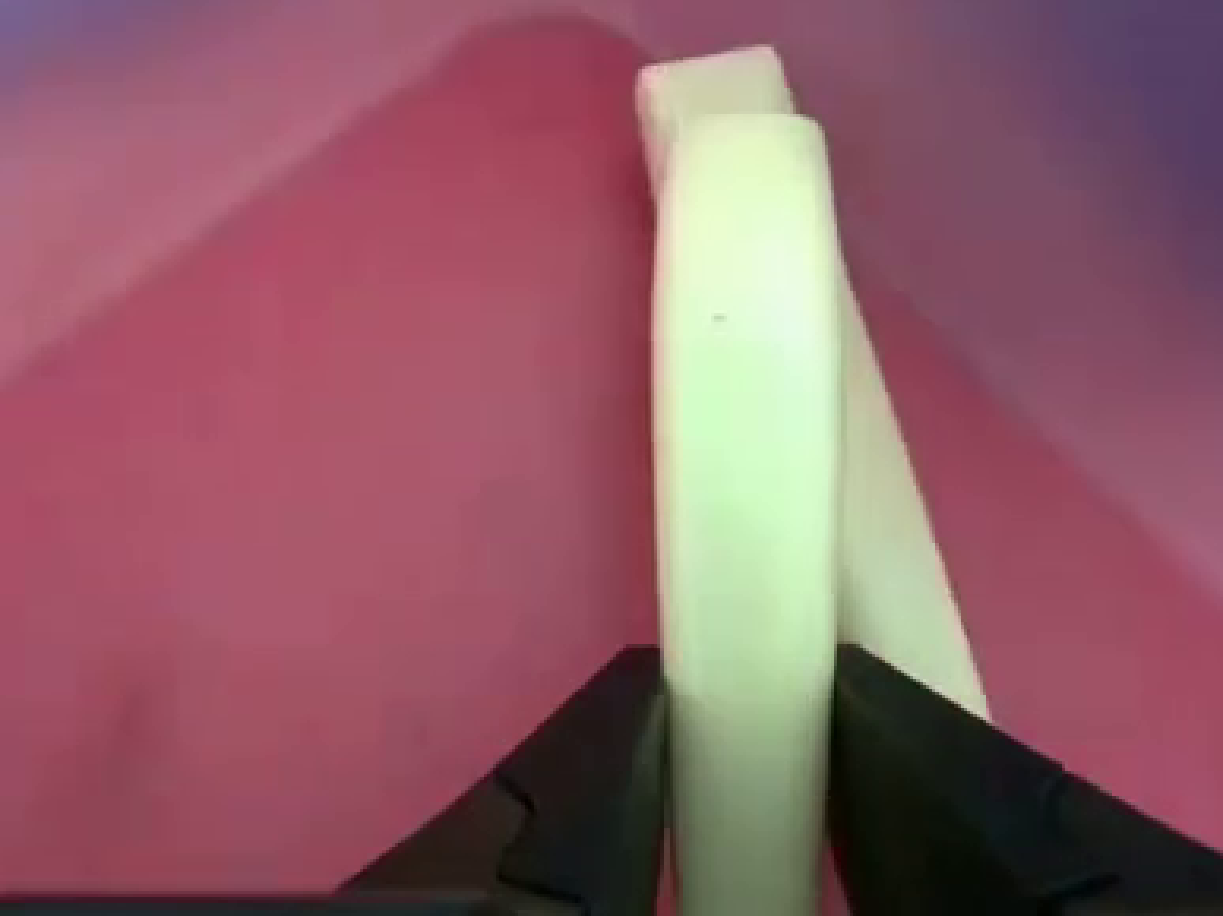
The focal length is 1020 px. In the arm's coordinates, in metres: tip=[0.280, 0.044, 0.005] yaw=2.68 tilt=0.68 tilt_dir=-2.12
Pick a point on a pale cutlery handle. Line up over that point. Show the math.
Pale cutlery handle: pixel (750, 412)
Where the gripper would land: (736, 683)
Gap right in the picture ~ -0.002 m
Gap up in the picture ~ 0.021 m
Picture right, in the arm's axes = (cos(yaw), sin(yaw)) = (cos(2.68), sin(2.68)) = (-0.895, 0.445)
Picture up, in the arm's axes = (-sin(yaw), cos(yaw)) = (-0.445, -0.895)
Move = gap right * picture right + gap up * picture up = -0.002 * (-0.895, 0.445) + 0.021 * (-0.445, -0.895) = (-0.008, -0.020) m
Target = tip + move = (0.280, 0.044) + (-0.008, -0.020) = (0.272, 0.024) m
Length of the move = sqrt((-0.008)**2 + (-0.020)**2) = 0.022 m
Already lined up (within 0.02 m)? 0.022 >= 0.02, so no
